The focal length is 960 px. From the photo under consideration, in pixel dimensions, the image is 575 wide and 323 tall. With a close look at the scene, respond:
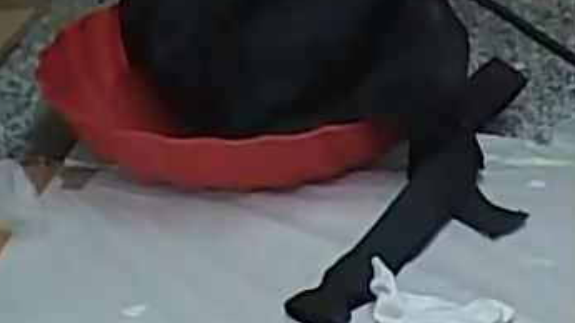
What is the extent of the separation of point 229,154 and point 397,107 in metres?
0.108

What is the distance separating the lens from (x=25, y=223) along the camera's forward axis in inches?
21.08

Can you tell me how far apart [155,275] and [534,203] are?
0.206 meters

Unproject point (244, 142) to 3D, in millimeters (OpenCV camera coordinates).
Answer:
(-22, -10, 506)

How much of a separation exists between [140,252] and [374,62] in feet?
0.527

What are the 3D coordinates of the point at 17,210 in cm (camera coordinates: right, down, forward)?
(-14.2, 2.7, 53.1)

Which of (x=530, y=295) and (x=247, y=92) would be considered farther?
(x=247, y=92)

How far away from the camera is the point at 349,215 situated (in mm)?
523

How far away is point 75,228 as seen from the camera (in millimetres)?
534

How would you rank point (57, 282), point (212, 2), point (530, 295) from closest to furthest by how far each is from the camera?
point (530, 295) → point (57, 282) → point (212, 2)

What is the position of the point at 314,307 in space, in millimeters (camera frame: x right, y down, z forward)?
(12, 68, 446)

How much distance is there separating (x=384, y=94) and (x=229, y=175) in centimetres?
9.8

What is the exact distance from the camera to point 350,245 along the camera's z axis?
1.625 feet

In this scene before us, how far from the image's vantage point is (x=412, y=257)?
1.586 feet

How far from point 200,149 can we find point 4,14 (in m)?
0.423

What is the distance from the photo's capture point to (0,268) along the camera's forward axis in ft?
1.664

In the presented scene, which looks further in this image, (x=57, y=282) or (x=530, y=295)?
(x=57, y=282)

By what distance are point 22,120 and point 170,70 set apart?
157mm

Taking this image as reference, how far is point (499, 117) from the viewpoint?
2.022 feet

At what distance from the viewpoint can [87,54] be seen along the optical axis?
2.160 feet

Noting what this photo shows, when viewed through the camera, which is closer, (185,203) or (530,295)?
(530,295)

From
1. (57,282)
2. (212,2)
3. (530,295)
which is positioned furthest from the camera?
(212,2)

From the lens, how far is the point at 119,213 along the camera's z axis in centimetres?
55.4
